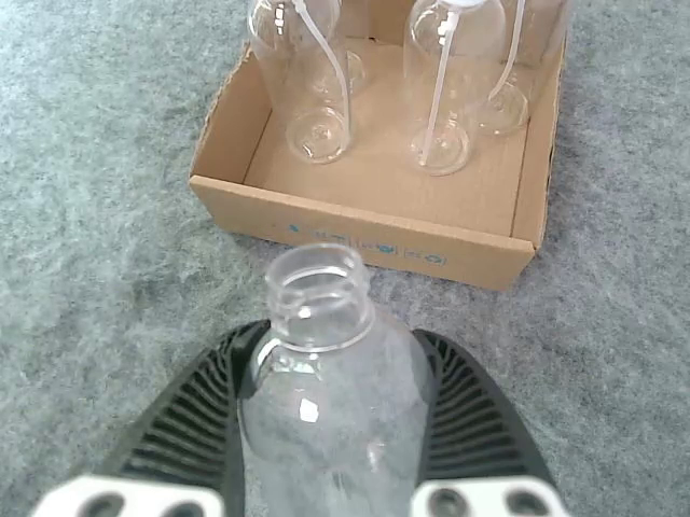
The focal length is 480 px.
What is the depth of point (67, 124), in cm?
31.6
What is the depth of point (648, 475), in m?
0.21
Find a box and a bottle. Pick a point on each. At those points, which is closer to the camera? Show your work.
Box: pixel (346, 196), depth: about 27.8 cm
Bottle: pixel (339, 382), depth: about 10.6 cm
Comparison: 10.6 < 27.8
Answer: bottle
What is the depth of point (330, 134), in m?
0.29
